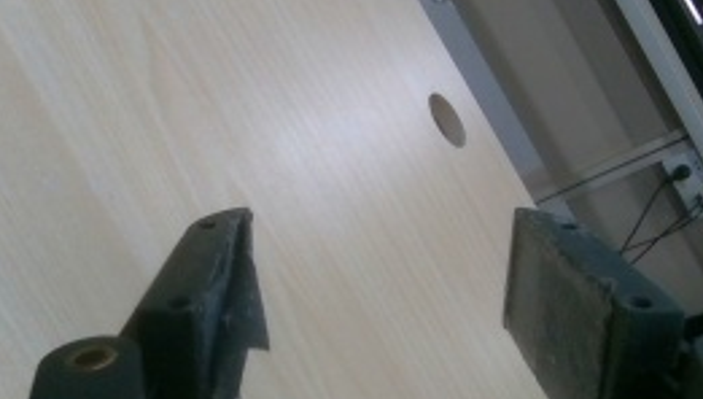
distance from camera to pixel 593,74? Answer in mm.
1736 millimeters.
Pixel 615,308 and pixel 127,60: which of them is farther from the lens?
Pixel 127,60.
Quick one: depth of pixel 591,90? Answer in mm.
1750 millimeters.
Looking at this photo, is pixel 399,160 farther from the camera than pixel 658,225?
No.
